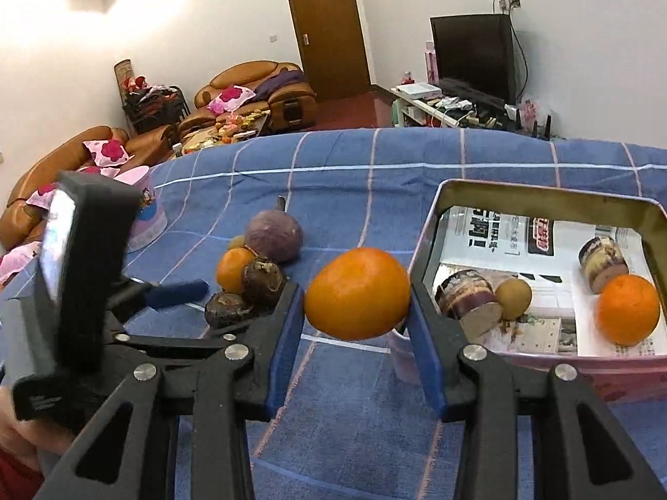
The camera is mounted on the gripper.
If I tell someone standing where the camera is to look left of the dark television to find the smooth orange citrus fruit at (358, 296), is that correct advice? yes
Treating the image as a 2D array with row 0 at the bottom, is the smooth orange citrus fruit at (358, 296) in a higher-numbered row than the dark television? no
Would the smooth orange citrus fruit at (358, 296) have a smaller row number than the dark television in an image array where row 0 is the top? no
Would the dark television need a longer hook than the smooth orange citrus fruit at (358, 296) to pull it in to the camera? yes
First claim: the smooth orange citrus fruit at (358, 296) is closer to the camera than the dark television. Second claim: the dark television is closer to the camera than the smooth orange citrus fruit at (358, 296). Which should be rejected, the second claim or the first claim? the second claim
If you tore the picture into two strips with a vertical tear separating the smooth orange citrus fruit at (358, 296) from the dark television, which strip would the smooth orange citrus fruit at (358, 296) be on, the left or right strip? left
